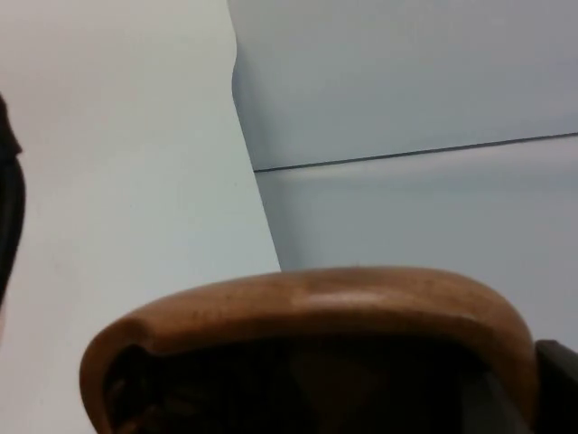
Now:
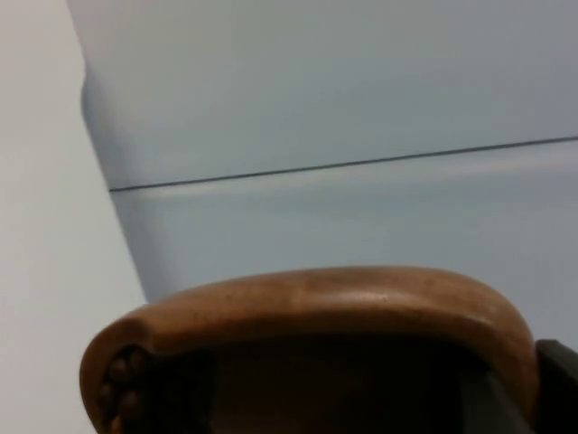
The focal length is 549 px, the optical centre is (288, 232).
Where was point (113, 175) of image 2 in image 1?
[259, 156]
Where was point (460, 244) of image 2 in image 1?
out of view
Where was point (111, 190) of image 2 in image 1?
[257, 170]
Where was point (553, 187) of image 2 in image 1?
out of view
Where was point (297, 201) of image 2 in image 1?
[444, 186]
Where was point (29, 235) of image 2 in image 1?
[179, 211]
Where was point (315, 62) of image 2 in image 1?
[473, 33]
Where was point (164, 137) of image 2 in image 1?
[308, 119]
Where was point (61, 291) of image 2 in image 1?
[206, 266]
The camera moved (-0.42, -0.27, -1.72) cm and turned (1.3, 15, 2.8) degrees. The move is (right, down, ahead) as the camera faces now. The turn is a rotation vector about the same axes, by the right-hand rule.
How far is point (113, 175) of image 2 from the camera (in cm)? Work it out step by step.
Same point in image 1: (259, 156)
Lens distortion: small
Without the rotation = (259, 156) rotated by (-1.3, -15, -2.8) degrees = (106, 170)
Disparity in x = 106 - 113 = -7 px, too small to triangulate
Depth by eye ~ 58.9 cm
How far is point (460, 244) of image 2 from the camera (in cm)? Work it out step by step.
Same point in image 1: out of view, so can't triangulate
Depth by eye ~ 49.6 cm
